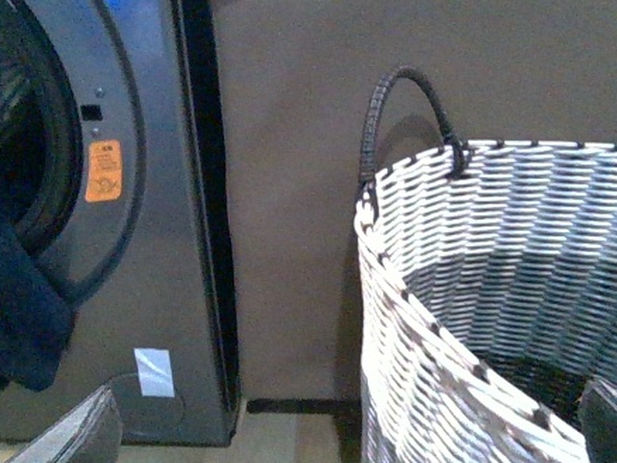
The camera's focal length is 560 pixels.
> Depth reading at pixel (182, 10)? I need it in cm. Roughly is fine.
47cm
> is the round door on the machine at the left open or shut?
it looks open
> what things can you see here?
a grey front-loading machine with orange and white stickers, some dark blue fabric, a woven basket with a dark handle, and parts of a gripper at the bottom corners.
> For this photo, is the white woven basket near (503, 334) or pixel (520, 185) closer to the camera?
pixel (520, 185)
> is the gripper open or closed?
it's open, with its fingers wide apart at the bottom corners.
